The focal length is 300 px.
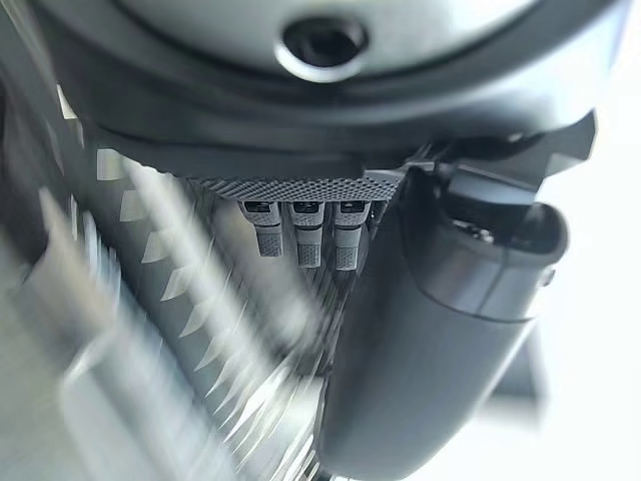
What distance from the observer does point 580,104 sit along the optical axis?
0.047 metres

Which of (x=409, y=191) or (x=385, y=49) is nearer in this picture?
(x=385, y=49)

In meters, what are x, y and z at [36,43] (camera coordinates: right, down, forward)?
(-0.130, -0.091, 0.129)

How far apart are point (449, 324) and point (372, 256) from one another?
0.022 m

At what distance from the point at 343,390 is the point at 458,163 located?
0.062 m

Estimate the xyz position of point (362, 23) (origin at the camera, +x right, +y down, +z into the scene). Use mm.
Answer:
(4, -30, 40)

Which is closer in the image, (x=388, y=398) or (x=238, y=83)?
(x=238, y=83)

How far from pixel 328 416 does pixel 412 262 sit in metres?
0.058

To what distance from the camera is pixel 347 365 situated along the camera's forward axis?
7.7 cm

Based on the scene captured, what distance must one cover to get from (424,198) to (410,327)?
27mm

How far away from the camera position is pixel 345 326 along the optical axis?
0.079 meters

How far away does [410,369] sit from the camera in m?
0.069

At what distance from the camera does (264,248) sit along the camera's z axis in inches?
6.21

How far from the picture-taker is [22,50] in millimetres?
133

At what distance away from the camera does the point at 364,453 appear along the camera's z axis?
0.084 m

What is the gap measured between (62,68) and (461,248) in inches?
2.84

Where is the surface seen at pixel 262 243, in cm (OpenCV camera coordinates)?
(-3.6, -0.4, 15.6)

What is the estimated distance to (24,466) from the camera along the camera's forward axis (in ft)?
0.496

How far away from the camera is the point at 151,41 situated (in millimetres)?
43

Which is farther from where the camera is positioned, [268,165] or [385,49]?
[268,165]
